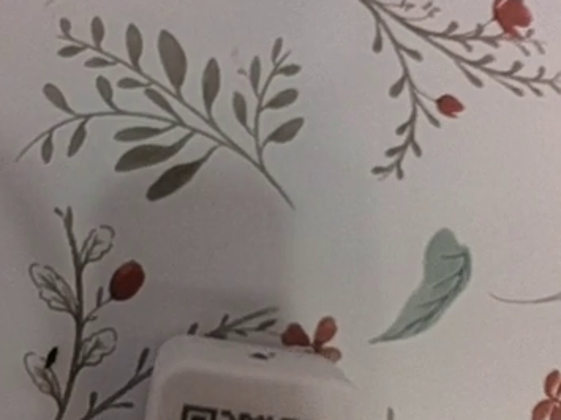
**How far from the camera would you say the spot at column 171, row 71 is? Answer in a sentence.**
The camera sees the spot at column 171, row 71 at a depth of 10 cm.

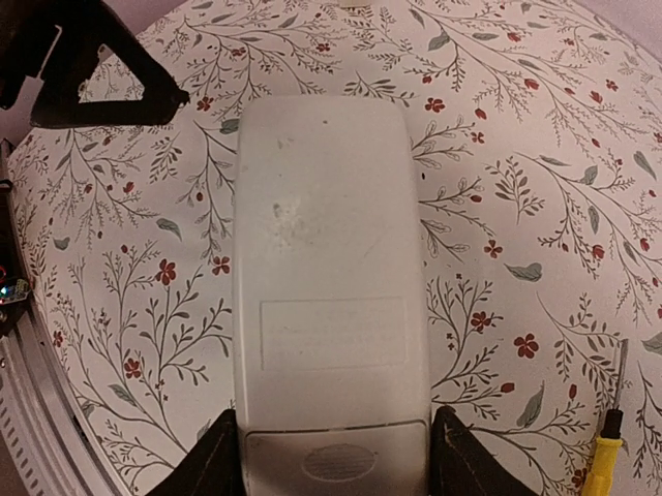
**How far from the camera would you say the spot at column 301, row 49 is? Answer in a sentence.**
The camera sees the spot at column 301, row 49 at a depth of 31 cm.

